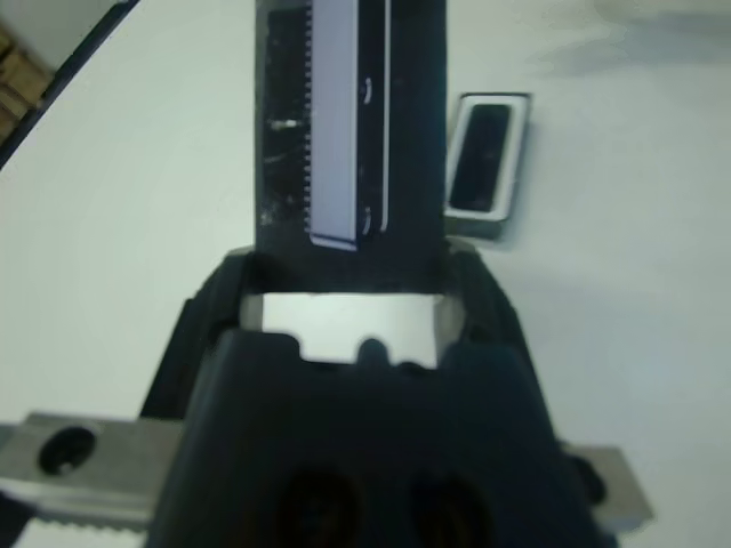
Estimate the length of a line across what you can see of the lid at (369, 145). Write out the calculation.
Actual size: about 5.5 cm
Endpoints: (255, 144), (444, 146)
Size in the image = sqrt((444 - 255)^2 + (146 - 144)^2) = 189 px
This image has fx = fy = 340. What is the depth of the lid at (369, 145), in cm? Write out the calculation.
Depth = focal length * actual size / size in the image = 340 * 5.5 / 189 = 9.9 cm
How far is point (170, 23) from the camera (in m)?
0.478
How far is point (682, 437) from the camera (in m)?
0.151
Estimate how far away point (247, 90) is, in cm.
36.0
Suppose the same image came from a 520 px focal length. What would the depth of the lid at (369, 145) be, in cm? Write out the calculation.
Depth = focal length * actual size / size in the image = 520 * 5.5 / 189 = 15.1 cm
